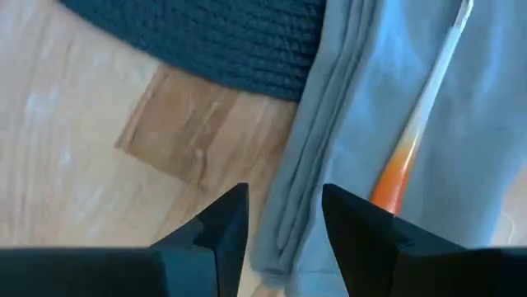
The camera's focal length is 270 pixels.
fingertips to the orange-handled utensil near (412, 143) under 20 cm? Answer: Yes
